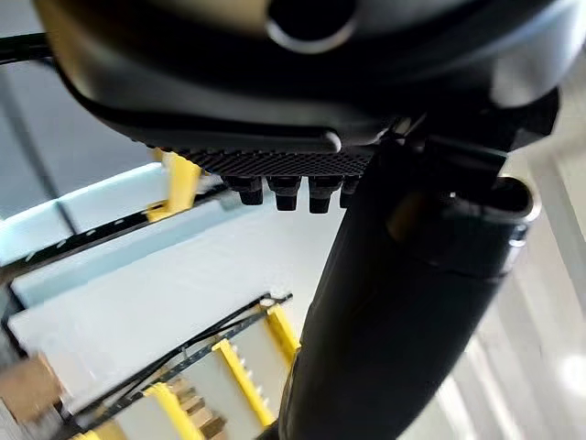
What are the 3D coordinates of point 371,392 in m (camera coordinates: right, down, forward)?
(0.018, 0.045, 0.078)

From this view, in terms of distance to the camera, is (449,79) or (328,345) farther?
(328,345)

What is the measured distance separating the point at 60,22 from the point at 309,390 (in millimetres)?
101

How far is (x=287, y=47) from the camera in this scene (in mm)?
49

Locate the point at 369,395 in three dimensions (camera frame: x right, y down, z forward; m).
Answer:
(0.018, 0.046, 0.078)

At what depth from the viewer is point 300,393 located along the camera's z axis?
0.088 m

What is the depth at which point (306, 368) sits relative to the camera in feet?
0.283

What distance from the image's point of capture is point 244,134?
6.3 cm

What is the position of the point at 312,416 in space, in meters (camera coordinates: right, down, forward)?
(0.002, 0.056, 0.084)

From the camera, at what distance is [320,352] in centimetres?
8.1

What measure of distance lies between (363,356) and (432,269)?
0.031 metres

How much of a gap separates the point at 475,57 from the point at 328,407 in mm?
92

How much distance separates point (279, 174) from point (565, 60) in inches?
3.08

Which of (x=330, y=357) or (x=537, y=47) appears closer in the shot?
(x=537, y=47)

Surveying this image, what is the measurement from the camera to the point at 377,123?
0.060 meters

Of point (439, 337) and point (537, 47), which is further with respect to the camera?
point (439, 337)

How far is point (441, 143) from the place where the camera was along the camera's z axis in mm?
56

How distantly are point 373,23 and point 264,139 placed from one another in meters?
0.031

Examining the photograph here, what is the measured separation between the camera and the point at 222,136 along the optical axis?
64 mm

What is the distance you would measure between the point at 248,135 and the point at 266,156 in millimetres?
20

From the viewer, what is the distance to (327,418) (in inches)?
3.29
